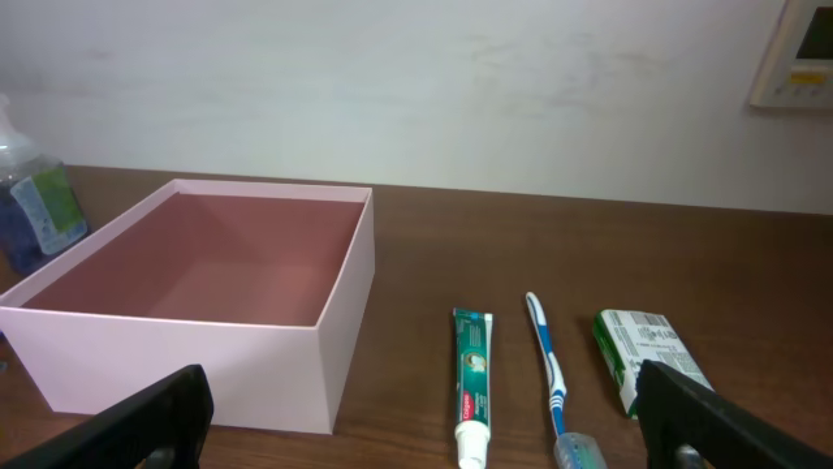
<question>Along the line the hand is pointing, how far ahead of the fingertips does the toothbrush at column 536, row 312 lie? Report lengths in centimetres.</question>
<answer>The toothbrush at column 536, row 312 lies ahead of the gripper tips, along the gripper axis, by 23.6 centimetres.</answer>
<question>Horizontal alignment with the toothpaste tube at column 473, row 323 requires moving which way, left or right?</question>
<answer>Measured against the claw, the toothpaste tube at column 473, row 323 lies right.</answer>
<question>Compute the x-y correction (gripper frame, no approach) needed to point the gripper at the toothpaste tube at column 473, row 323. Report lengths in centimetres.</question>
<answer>The sideways and vertical offset from the gripper's axis to the toothpaste tube at column 473, row 323 is 4.8 centimetres right and 14.2 centimetres down.</answer>
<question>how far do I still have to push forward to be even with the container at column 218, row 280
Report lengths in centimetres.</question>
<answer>Projected onto the approach axis, the distance from the fingertips to the container at column 218, row 280 comes to 28.7 centimetres.</answer>
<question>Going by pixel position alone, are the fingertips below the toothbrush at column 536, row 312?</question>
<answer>Yep.</answer>
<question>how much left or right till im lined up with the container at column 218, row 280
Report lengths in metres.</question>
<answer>Taken left-right from the claw, the container at column 218, row 280 is located 0.195 metres left.</answer>
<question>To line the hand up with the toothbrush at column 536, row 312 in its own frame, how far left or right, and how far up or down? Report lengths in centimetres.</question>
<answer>To center the toothbrush at column 536, row 312 on the tool axis, the gripper moves 10.7 centimetres right and 14.5 centimetres down.</answer>
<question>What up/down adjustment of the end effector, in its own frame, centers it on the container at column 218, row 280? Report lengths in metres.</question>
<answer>The up/down offset of the container at column 218, row 280 from the tool axis, in the gripper frame, is 0.145 metres down.</answer>
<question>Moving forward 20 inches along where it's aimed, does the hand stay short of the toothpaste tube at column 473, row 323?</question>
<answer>nope</answer>
